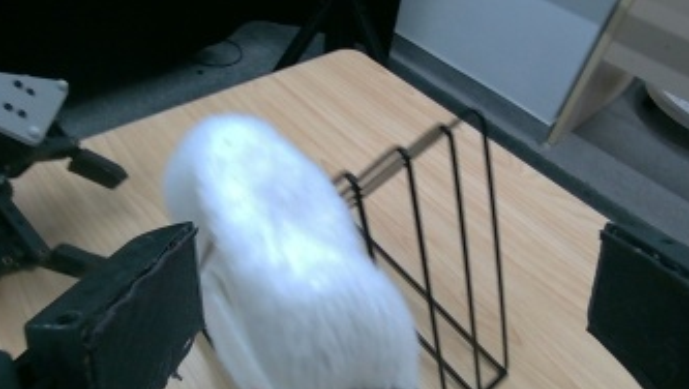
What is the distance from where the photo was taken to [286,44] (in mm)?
1867

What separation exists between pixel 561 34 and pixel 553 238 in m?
1.099

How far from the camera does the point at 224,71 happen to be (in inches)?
67.02

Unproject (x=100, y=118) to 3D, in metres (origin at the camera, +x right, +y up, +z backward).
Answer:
(-0.784, 0.242, -1.469)

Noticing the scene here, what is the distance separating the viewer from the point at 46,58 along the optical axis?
136.0cm

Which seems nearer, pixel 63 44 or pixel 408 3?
pixel 63 44

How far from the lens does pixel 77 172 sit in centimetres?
36.5

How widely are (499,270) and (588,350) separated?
0.433 ft

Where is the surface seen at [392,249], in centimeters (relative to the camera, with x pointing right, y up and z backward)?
(4.2, -4.8, -39.1)

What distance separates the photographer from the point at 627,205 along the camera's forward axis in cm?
131.1

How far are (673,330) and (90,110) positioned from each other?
170.2cm

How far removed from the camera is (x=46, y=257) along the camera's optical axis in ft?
0.972

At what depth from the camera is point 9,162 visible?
29.5 centimetres

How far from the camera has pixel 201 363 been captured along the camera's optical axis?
311 mm

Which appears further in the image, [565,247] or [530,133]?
[530,133]

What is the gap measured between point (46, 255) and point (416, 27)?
5.253 ft

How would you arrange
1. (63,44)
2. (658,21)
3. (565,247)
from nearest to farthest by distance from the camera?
1. (565,247)
2. (658,21)
3. (63,44)

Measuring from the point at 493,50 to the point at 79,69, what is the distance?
1.326 meters

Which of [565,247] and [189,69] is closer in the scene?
[565,247]

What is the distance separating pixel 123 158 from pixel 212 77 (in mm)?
1315

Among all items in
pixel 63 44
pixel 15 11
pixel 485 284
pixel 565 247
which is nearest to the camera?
pixel 485 284

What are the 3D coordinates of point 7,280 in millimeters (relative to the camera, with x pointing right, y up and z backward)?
(-254, -65, -340)

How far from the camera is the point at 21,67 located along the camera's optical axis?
133.7cm
